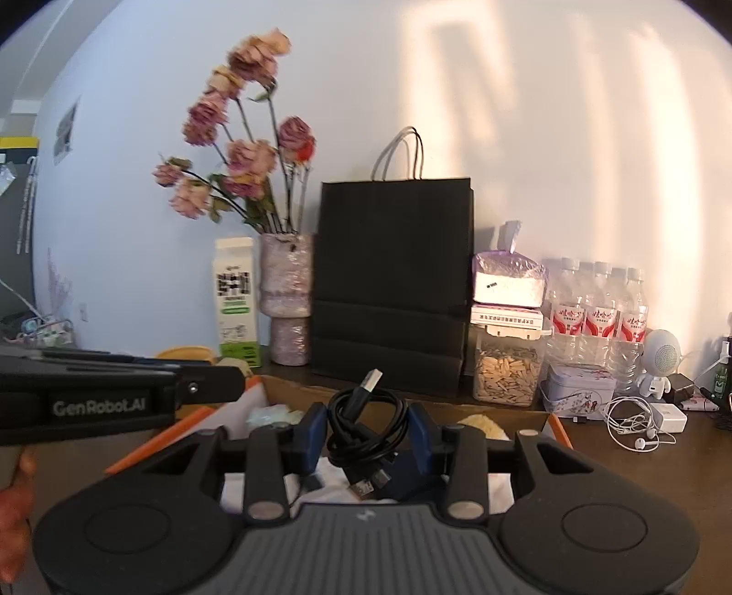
If you stretched a string from the spot at (534, 61) straight to the spot at (285, 346), how long would it be? Report lengths in metres.
0.734 metres
please estimate depth for the box seen at (293, 389)
Report lengths in metres.
0.373 metres
For this image, determine the depth of the spot at (106, 286). Report lengths in metres.
1.039 metres
How much deeper does the spot at (285, 346) sit in the image than the spot at (589, 388)? Report lengths in metres.
0.207 metres
